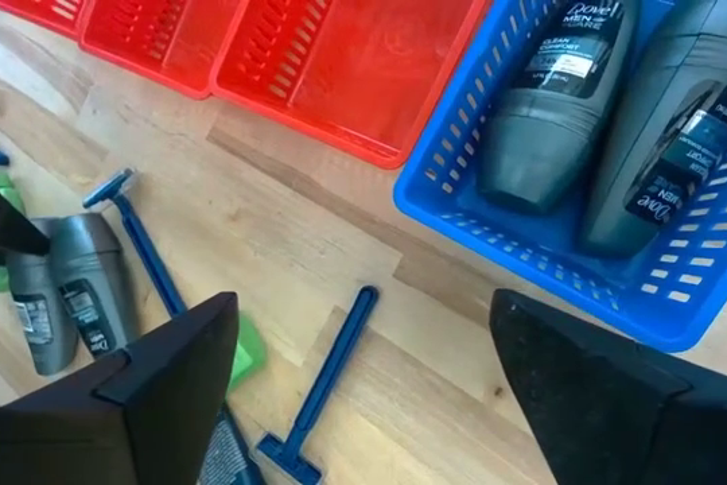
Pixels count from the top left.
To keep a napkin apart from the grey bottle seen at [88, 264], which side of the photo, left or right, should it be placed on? right
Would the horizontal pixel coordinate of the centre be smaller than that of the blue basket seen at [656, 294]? yes
